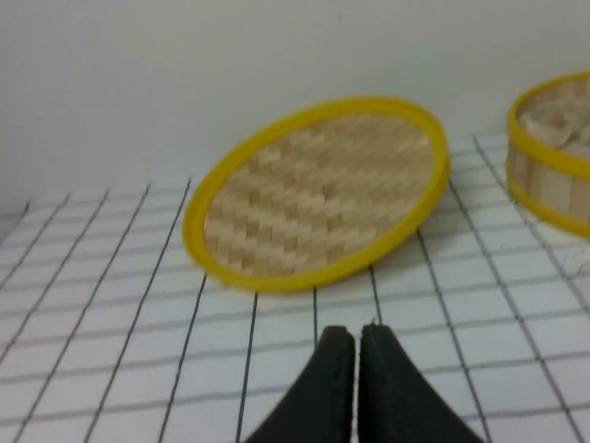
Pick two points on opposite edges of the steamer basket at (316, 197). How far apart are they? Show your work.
True span ≈ 24.4 cm
Opposite edges: (190, 255), (444, 138)
Span in pixels = √((444 - 190)² + (255 - 138)²) = 280 px
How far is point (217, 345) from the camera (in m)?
0.402
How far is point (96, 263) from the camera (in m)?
0.513
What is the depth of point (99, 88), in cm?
58.4
